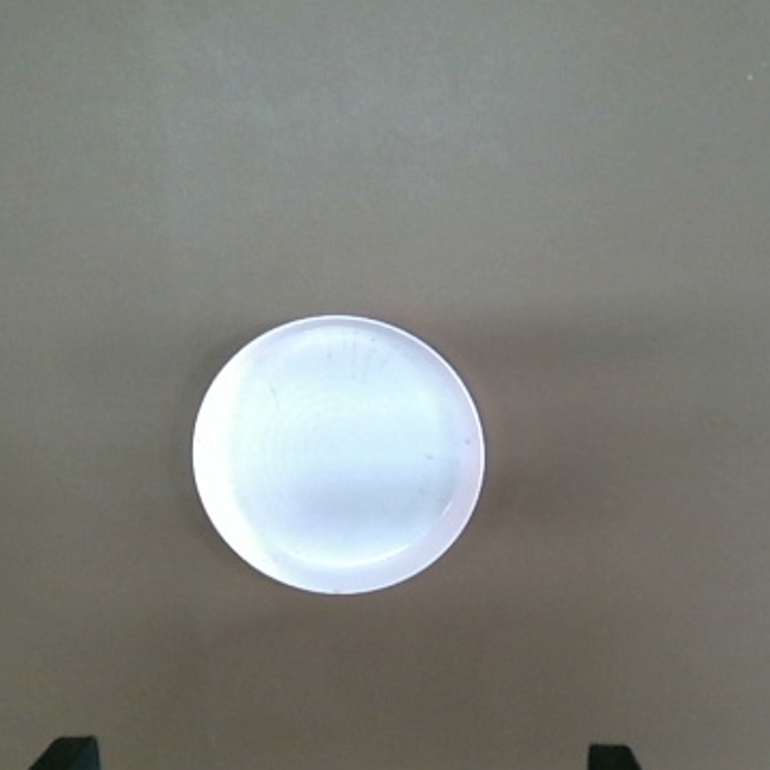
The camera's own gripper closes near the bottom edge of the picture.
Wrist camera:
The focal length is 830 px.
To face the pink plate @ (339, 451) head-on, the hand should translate 2.9cm left and 2.1cm up.
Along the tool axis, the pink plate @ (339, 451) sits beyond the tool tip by 38.7cm.
